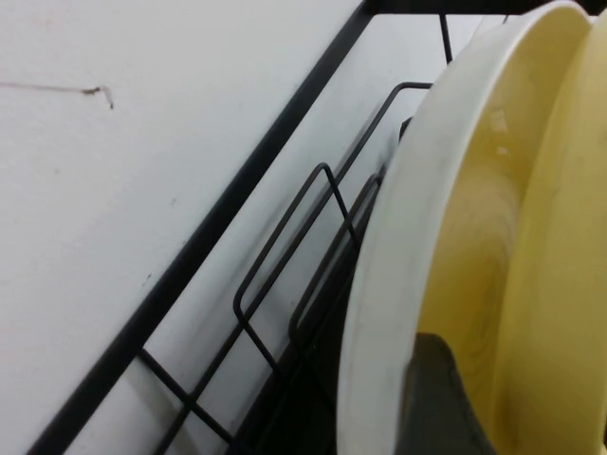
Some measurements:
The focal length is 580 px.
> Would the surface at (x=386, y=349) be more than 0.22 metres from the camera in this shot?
no
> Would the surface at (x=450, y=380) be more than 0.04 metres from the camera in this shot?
yes
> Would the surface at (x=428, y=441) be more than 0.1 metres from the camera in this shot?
no
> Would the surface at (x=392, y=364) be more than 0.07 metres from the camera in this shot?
yes
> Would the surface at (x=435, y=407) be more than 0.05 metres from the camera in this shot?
yes
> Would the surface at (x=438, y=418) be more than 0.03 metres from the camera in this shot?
yes
